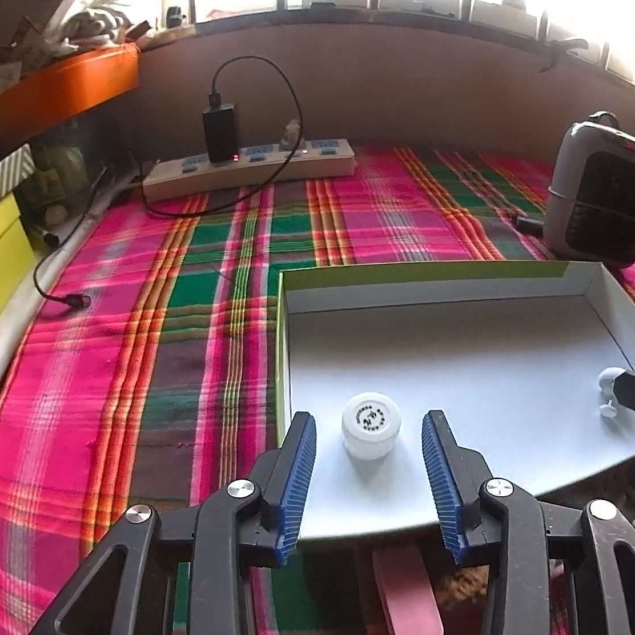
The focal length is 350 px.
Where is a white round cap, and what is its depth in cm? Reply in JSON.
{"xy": [372, 429], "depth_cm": 15.1}
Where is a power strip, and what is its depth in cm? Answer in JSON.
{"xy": [249, 172], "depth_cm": 35.1}
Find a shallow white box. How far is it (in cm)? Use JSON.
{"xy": [426, 274], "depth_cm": 21.6}
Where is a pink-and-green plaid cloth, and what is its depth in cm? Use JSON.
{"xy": [140, 343], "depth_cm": 19.9}
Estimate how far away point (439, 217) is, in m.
0.327
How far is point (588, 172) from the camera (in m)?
0.229
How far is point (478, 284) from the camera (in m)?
0.228
